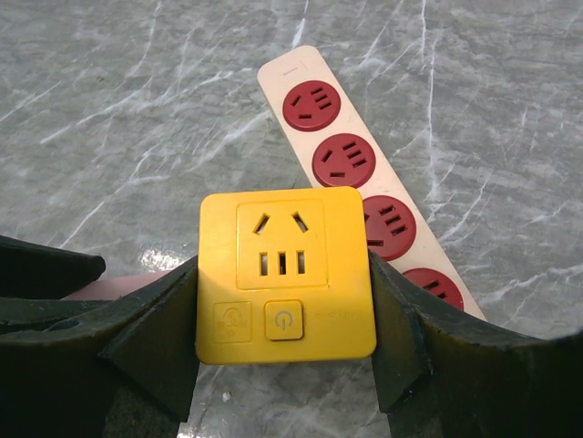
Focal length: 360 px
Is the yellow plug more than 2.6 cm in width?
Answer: Yes
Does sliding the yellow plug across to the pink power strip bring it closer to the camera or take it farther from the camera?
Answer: farther
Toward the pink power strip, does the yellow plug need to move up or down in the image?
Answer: up
